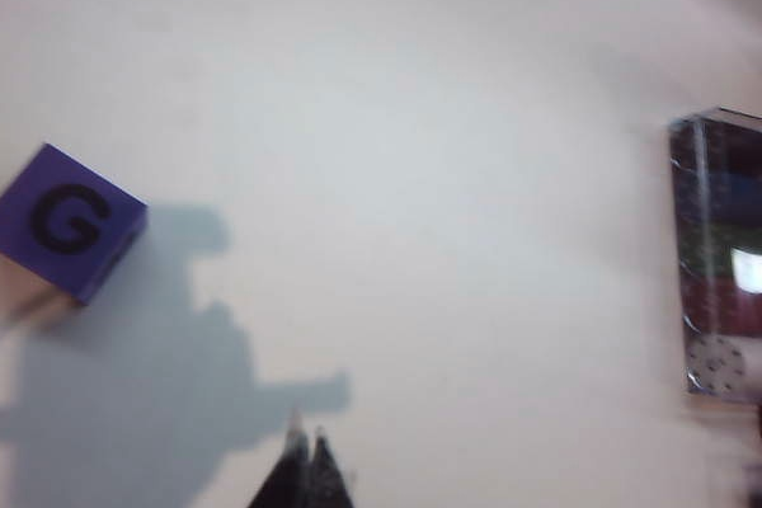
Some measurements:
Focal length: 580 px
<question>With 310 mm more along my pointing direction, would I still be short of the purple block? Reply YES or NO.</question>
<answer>NO</answer>
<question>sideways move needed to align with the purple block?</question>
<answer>Approximately 124 mm left.</answer>
